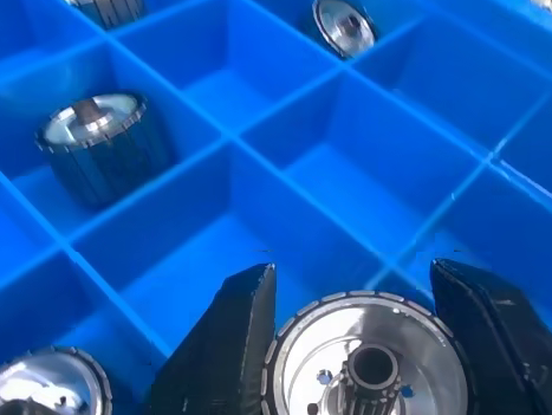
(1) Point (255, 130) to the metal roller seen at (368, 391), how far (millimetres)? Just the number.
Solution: 88
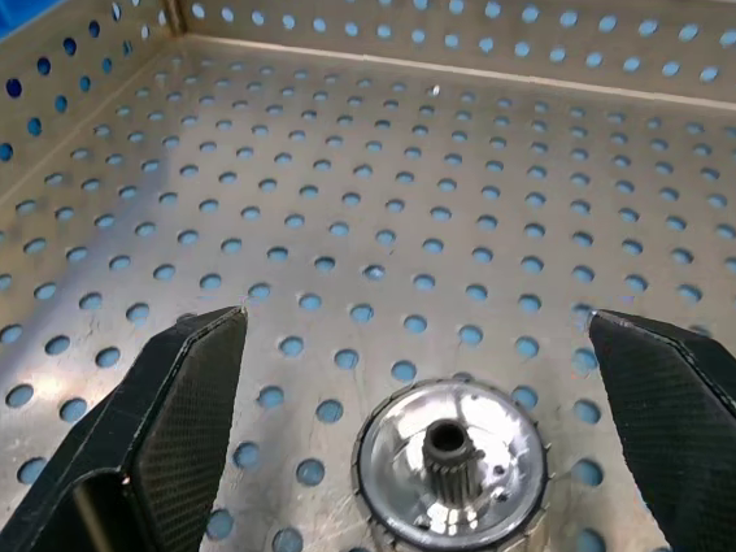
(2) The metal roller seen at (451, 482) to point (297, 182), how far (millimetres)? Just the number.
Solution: 117
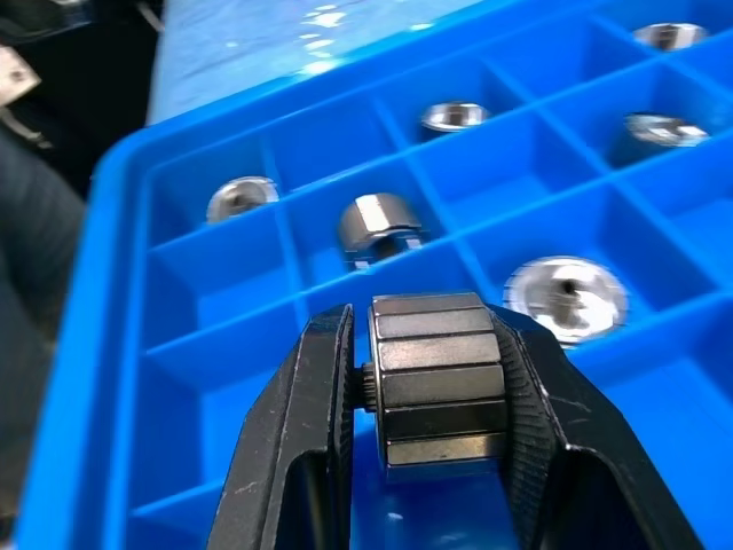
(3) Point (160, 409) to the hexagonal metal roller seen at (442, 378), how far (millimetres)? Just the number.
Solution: 91
